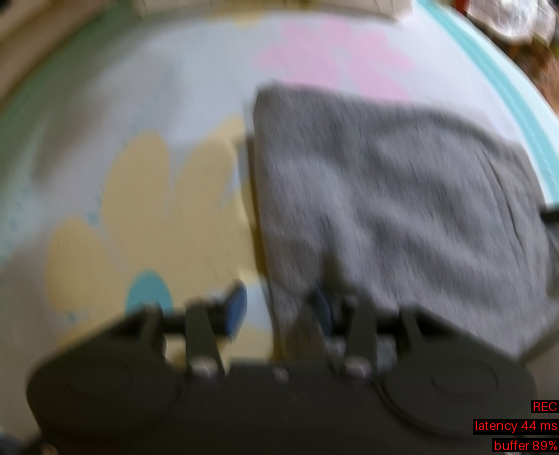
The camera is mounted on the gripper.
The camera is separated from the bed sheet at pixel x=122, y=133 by eight inches.
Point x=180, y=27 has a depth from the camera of fourteen inches.
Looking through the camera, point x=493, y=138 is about eight inches away.
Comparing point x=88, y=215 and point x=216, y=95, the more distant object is point x=216, y=95.
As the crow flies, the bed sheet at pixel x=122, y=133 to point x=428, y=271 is eleven inches.
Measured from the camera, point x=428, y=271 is six inches away.
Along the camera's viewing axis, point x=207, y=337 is three inches out.
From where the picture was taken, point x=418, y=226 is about six inches away.
